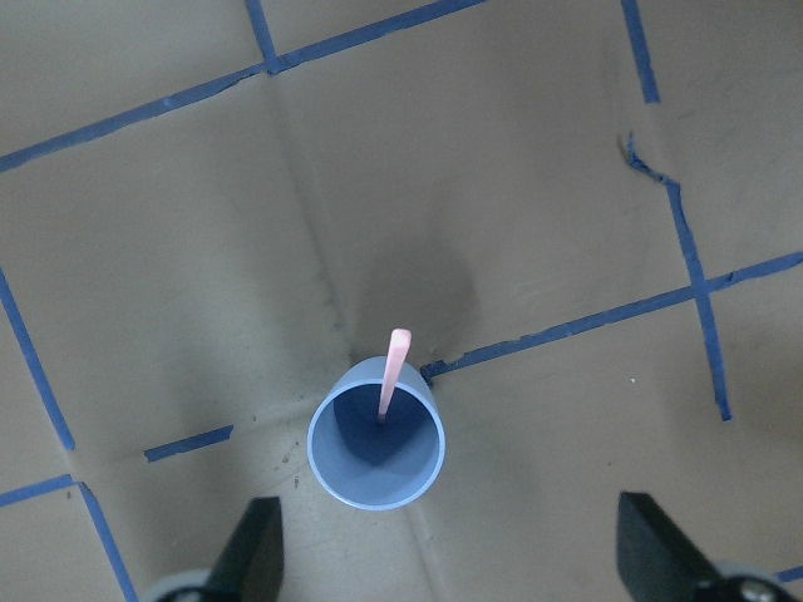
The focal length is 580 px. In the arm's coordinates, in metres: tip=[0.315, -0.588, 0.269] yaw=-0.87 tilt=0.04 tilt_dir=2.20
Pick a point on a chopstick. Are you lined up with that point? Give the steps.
Chopstick: at (394, 364)
Spot straight below the gripper: (437, 347)
Offset right in the picture ~ -0.025 m
Offset up in the picture ~ 0.008 m (measured in the arm's xy plane; from this camera angle, the point appears below the landing spot)
Picture right, in the arm's axes = (cos(yaw), sin(yaw)) = (cos(-0.87), sin(-0.87)) = (0.645, -0.764)
Picture up, in the arm's axes = (-sin(yaw), cos(yaw)) = (0.764, 0.645)
Move = offset right * picture right + offset up * picture up = -0.025 * (0.645, -0.764) + 0.008 * (0.764, 0.645) = (-0.010, 0.024) m
Goal = tip + move = (0.315, -0.588) + (-0.010, 0.024) = (0.305, -0.564) m
Distance to move = sqrt((-0.010)**2 + 0.024**2) = 0.026 m
Lined up (within 0.02 m)? 0.026 >= 0.02, so no
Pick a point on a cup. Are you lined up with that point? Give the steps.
Cup: at (374, 448)
Spot straight below the gripper: (437, 347)
Offset right in the picture ~ -0.045 m
Offset up in the picture ~ -0.064 m
Picture right, in the arm's axes = (cos(yaw), sin(yaw)) = (cos(-0.87), sin(-0.87)) = (0.645, -0.764)
Picture up, in the arm's axes = (-sin(yaw), cos(yaw)) = (0.764, 0.645)
Move = offset right * picture right + offset up * picture up = -0.045 * (0.645, -0.764) + (-0.064) * (0.764, 0.645) = (-0.078, -0.007) m
Goal = tip + move = (0.315, -0.588) + (-0.078, -0.007) = (0.237, -0.595) m
Distance to move = sqrt((-0.078)**2 + (-0.007)**2) = 0.078 m
Lined up (within 0.02 m)? 0.078 >= 0.02, so no
